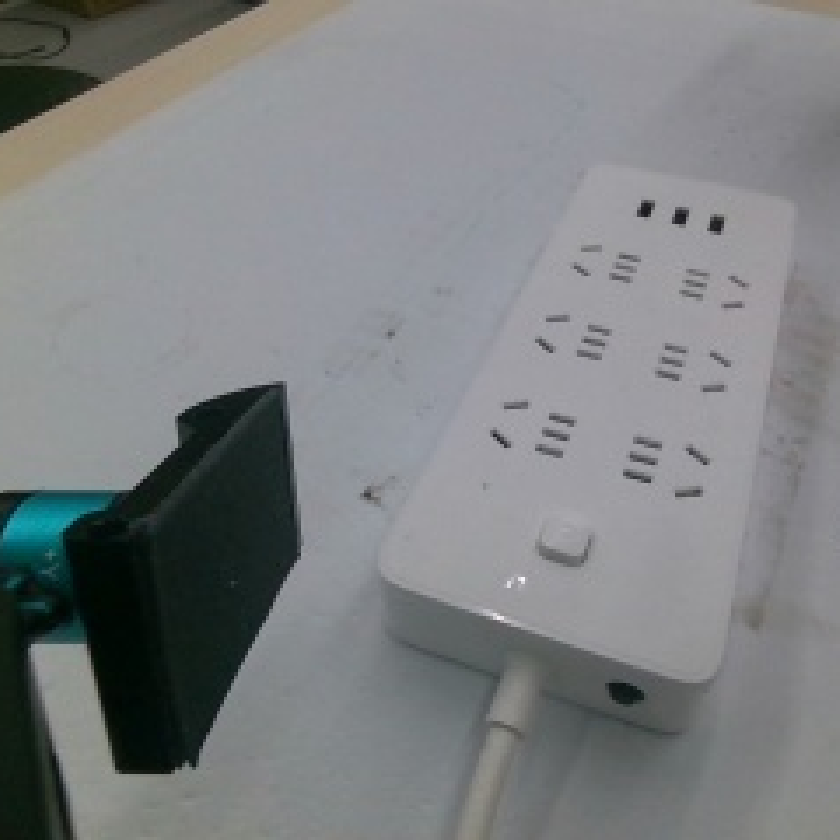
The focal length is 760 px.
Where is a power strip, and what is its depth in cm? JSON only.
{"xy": [565, 537], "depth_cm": 19.1}
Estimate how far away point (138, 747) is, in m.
0.07
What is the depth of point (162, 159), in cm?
37.1
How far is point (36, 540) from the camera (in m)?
0.07
